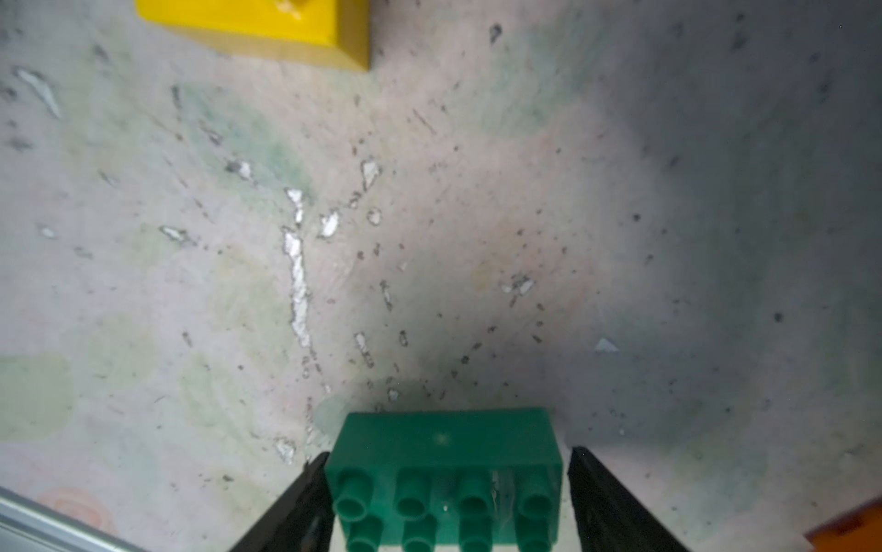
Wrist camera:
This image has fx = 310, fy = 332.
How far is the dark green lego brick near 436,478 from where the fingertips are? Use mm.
15 millimetres.
